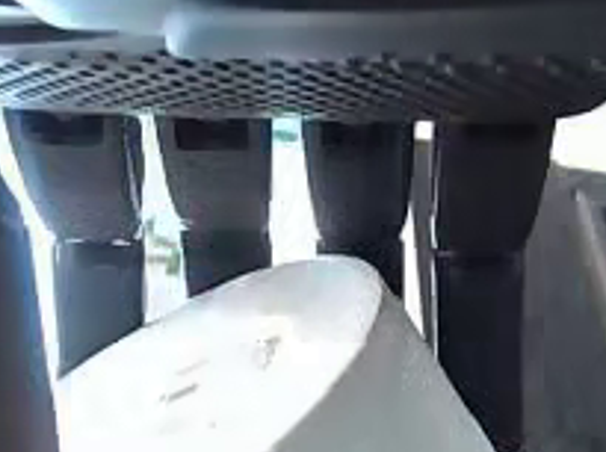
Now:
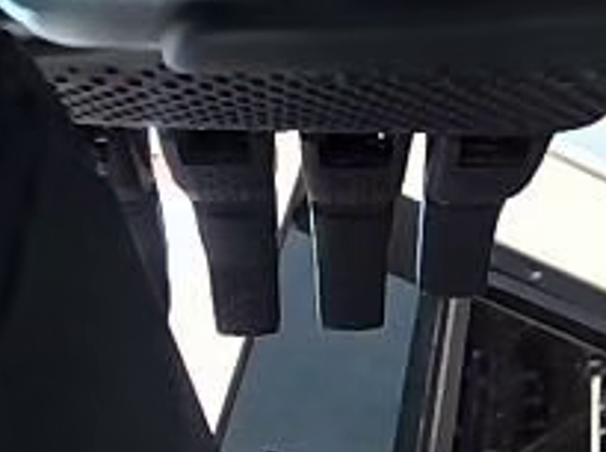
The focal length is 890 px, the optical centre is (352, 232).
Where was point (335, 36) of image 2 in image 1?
on the gripper
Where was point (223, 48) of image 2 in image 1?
on the gripper
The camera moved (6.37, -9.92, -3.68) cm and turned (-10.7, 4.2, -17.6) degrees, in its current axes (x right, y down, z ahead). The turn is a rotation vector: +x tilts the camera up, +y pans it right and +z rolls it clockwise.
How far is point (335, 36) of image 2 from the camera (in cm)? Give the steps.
In image 1: it moves with the camera, so can't triangulate
Estimated depth ~ 6.2 cm
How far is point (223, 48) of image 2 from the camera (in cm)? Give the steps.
In image 1: it moves with the camera, so can't triangulate
Estimated depth ~ 6.3 cm
